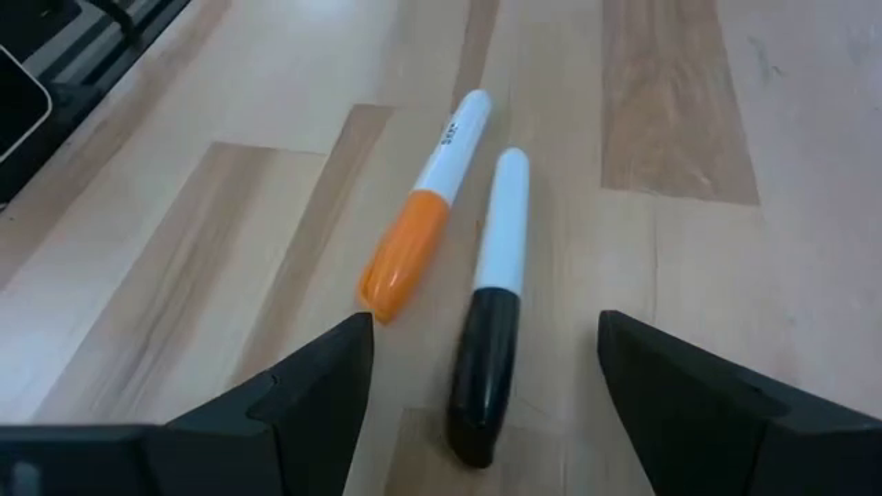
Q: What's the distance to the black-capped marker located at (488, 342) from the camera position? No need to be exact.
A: 10cm
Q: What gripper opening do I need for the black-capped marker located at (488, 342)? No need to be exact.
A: 1cm
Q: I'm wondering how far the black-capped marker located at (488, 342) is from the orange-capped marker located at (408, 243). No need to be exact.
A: 3cm
